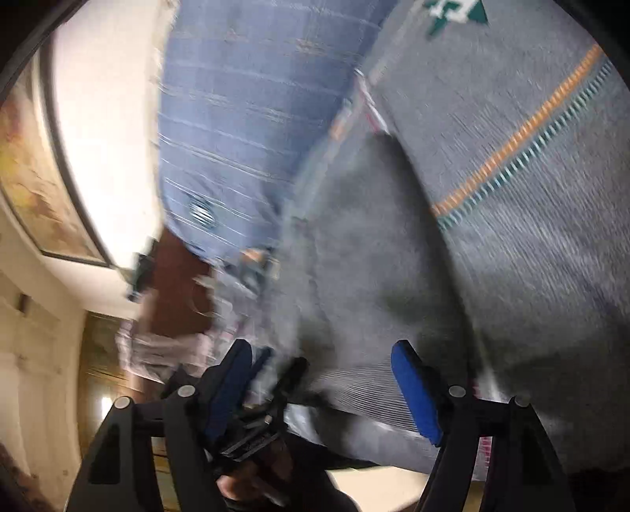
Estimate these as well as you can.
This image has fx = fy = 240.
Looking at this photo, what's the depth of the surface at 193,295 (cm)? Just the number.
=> 84.4
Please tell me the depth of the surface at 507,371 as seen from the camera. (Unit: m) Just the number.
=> 0.073
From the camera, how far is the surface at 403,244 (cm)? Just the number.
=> 13.7
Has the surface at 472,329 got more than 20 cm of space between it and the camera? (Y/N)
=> N
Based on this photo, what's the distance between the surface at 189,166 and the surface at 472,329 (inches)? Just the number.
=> 25.0
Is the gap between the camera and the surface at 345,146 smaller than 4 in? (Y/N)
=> N
